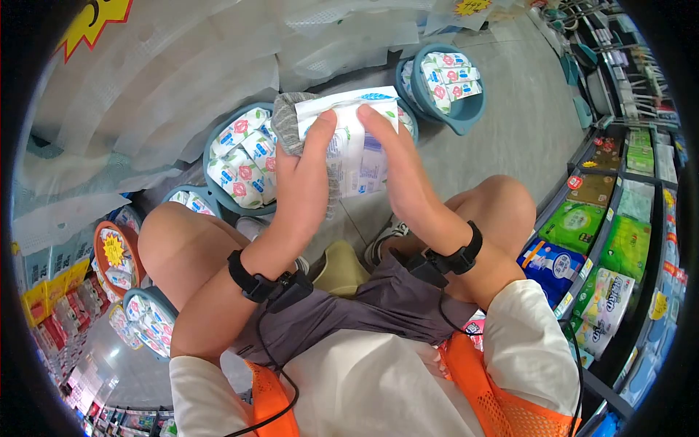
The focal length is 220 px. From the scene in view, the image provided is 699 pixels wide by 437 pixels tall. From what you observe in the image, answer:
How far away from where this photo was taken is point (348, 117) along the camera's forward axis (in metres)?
0.20

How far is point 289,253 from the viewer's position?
226 mm

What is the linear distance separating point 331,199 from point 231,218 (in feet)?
1.62

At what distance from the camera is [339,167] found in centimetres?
24.7

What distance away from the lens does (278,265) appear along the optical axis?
0.23 metres

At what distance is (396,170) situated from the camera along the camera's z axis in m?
0.21

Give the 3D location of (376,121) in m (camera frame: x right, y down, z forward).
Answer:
(0.023, -0.091, 0.198)

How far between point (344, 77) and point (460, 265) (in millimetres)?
698

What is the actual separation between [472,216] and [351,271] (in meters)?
0.37

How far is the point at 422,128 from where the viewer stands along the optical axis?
74.2 centimetres

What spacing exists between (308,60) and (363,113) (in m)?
0.27

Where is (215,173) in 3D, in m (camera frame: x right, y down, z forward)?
(-0.319, -0.103, 0.443)

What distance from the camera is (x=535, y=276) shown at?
0.69 metres

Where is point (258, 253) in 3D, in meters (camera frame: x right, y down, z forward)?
(-0.095, 0.036, 0.212)

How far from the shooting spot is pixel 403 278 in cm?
42.9

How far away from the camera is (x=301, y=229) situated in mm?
216
